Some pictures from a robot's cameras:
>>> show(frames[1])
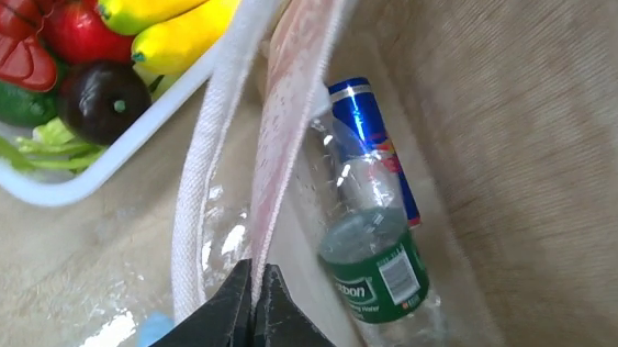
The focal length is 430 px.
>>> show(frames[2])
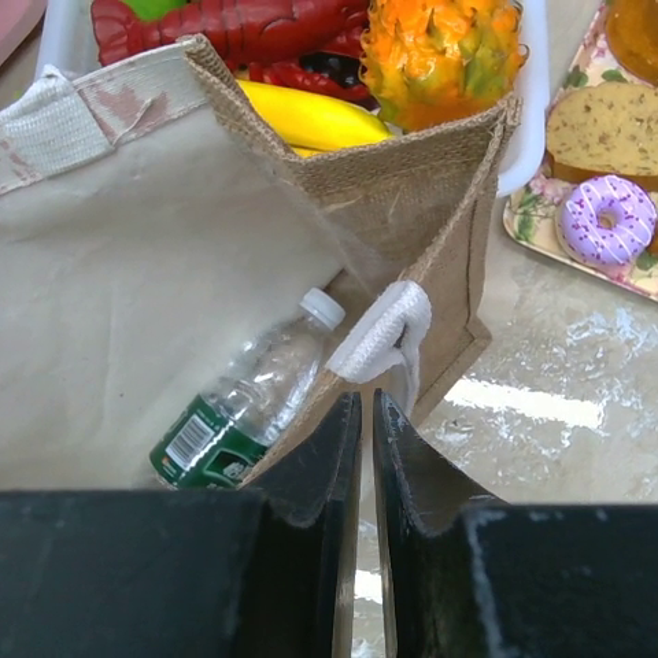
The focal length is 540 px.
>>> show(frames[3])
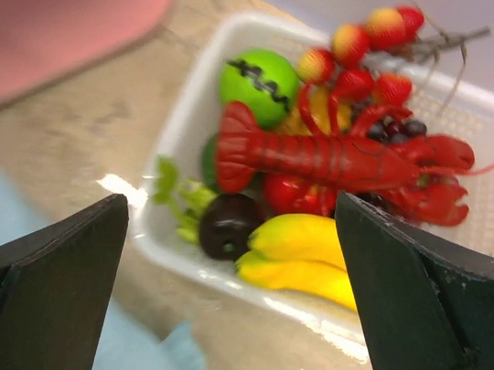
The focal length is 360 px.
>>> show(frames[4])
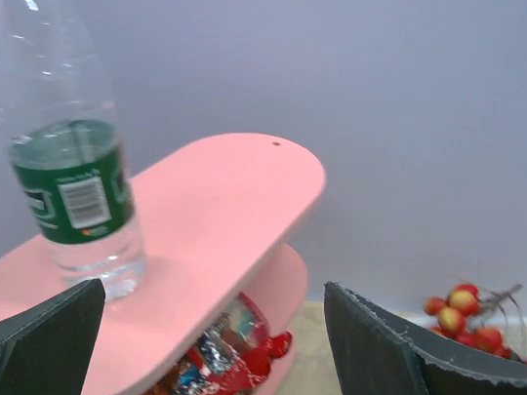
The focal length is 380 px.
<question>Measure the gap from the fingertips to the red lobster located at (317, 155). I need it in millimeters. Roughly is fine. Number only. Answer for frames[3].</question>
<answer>169</answer>
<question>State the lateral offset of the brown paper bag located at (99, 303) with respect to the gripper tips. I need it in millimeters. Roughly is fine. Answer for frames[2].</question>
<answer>158 to the left</answer>
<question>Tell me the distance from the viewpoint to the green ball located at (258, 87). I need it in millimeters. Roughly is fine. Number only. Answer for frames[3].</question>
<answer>327</answer>
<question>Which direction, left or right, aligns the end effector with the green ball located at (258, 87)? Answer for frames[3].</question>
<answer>right</answer>
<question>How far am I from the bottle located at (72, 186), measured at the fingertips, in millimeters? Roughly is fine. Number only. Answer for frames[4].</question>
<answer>115</answer>
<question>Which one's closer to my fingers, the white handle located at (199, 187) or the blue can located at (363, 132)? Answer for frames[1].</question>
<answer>white handle</answer>
